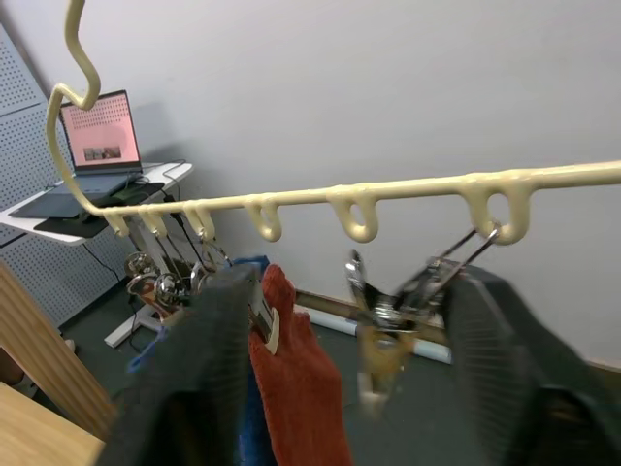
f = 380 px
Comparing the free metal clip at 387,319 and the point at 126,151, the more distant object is the point at 126,151.
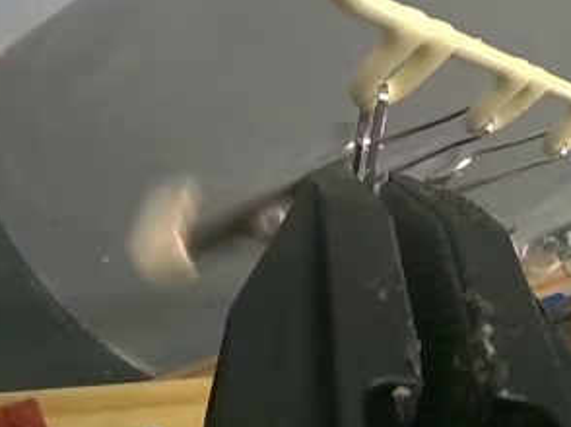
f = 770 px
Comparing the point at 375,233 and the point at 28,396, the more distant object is the point at 28,396.
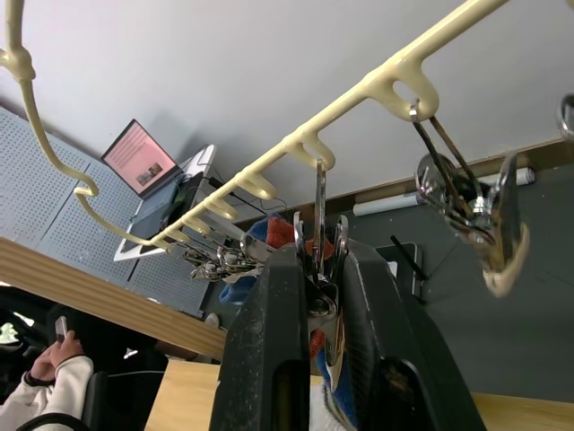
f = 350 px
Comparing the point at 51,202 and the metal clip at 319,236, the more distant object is the point at 51,202.
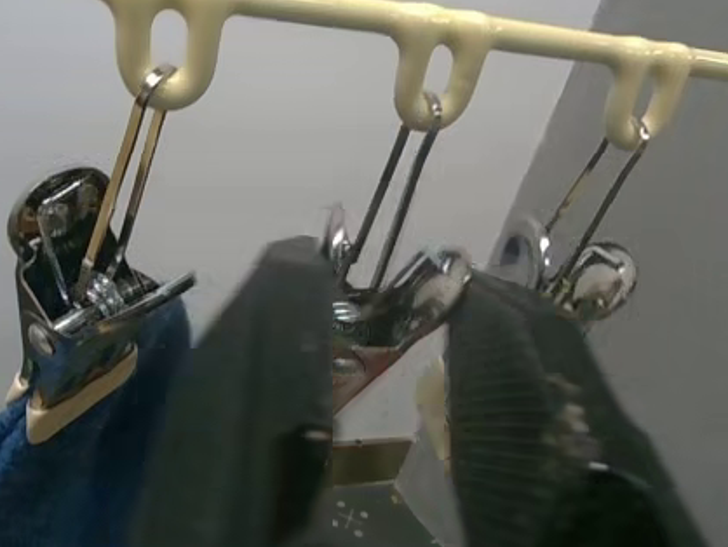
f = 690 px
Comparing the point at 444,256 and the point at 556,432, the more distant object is the point at 444,256.
